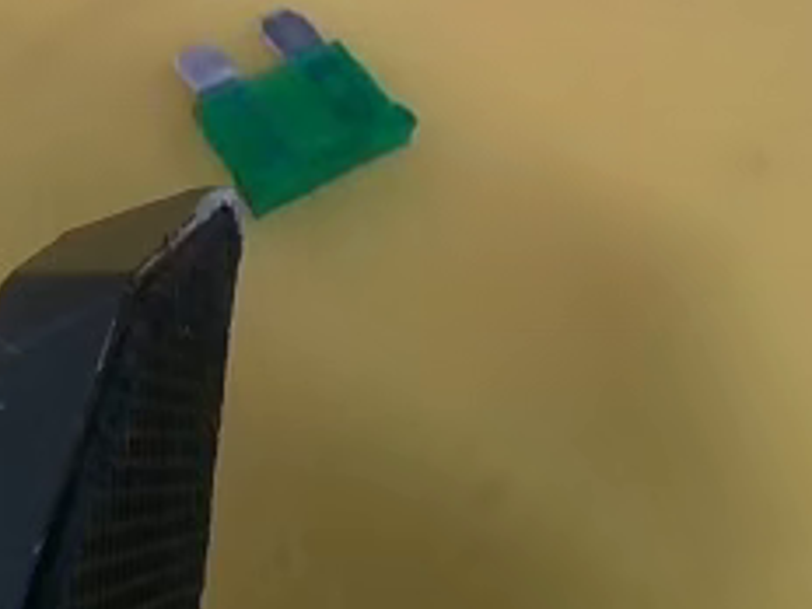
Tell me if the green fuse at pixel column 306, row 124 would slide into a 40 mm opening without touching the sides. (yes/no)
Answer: Yes
